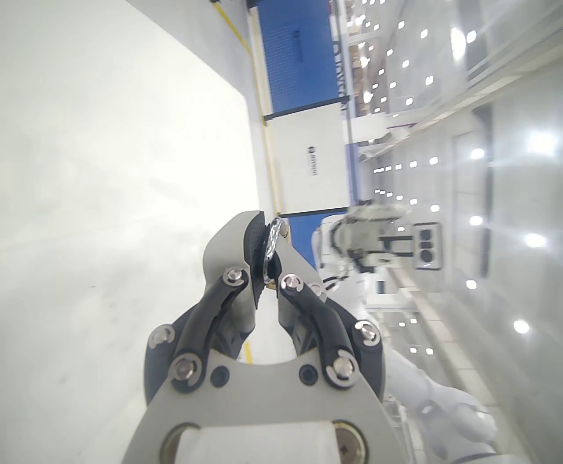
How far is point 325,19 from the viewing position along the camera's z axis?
2413 mm

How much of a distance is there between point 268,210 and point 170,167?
8.720 feet

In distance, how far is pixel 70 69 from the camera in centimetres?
18.7

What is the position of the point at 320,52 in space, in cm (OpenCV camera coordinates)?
(58.8, -224.5, 252.2)

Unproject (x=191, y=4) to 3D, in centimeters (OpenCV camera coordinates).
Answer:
(-62.2, -174.1, 146.4)

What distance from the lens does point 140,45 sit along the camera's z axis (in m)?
0.268

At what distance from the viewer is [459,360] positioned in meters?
3.964

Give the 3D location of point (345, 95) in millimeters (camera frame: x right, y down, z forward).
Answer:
(900, -1715, 2577)

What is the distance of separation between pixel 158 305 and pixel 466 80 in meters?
5.753

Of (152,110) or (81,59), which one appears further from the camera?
(152,110)

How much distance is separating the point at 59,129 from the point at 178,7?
1.891 meters

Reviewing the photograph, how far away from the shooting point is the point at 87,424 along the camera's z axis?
0.610 ft

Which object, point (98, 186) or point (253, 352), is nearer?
point (98, 186)

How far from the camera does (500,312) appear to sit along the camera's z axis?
354.3 cm

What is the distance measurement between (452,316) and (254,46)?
6658mm

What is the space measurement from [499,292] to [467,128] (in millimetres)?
3327

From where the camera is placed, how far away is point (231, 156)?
535 mm

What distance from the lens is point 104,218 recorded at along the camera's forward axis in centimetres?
22.3

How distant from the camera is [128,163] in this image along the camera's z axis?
9.97 inches

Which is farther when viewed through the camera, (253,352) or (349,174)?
(349,174)

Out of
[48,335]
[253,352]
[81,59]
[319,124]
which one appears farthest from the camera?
[319,124]

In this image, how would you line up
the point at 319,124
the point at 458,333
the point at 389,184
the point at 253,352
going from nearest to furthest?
the point at 253,352 < the point at 319,124 < the point at 458,333 < the point at 389,184

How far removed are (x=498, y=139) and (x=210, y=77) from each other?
532.1 centimetres
